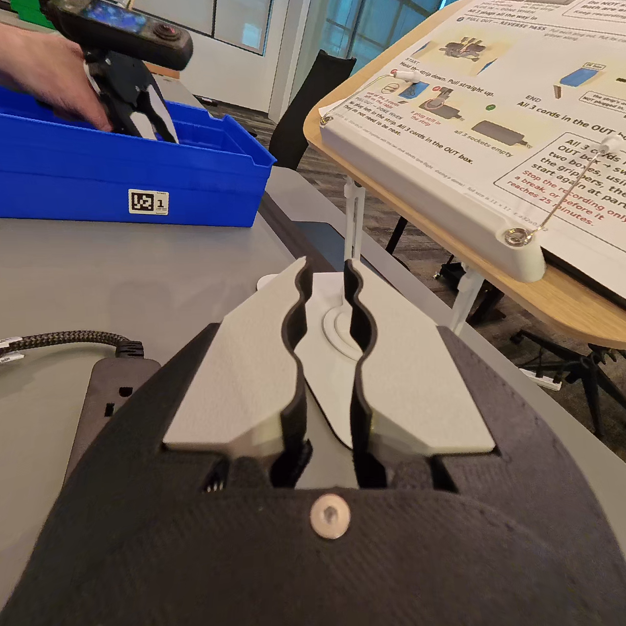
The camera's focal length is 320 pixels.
Prompt: How far away from the viewer does point column 40, row 517 sit (millimetres)? Leave out the unit.
Response: 173

Prompt: is the camera less than 200 millimeters away from point column 180, row 256
(Y/N)
Response: N.

Prompt: point column 607, row 147 further than 320 millimeters from cam
(Y/N)
Response: N.

Prompt: Compute the depth of point column 15, row 320 in camera coordinates. Measure in millimetres. Leave out the unit.
Response: 251

Prompt: What's the distance from my viewpoint to point column 582, row 37 (millimetres)? Leave out the unit.
Response: 213

Prompt: Calculate the distance from point column 599, row 219 to point column 607, row 147. Measure in millimetres. Leave out the unit.
Response: 47

